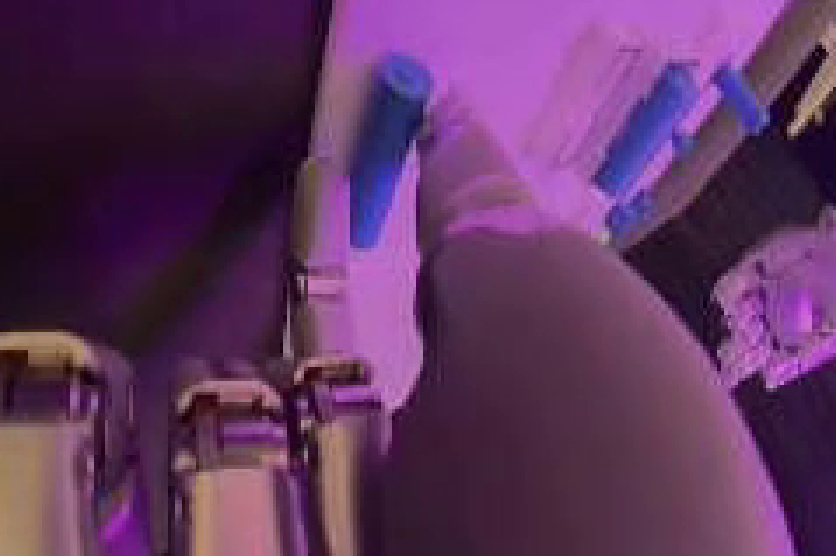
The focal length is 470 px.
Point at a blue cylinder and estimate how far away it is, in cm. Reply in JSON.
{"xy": [400, 89], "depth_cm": 11.2}
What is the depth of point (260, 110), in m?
0.112
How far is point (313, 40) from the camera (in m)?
0.107
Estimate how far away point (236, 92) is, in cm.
10.4
